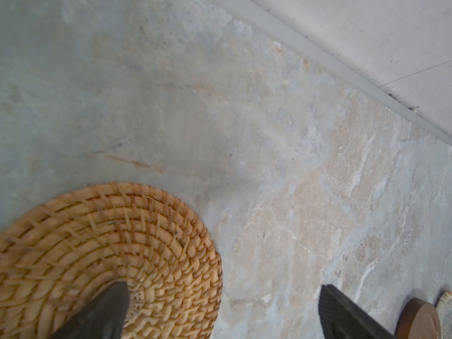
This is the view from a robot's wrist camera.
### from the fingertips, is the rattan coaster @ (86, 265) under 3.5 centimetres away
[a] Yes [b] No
[b] No

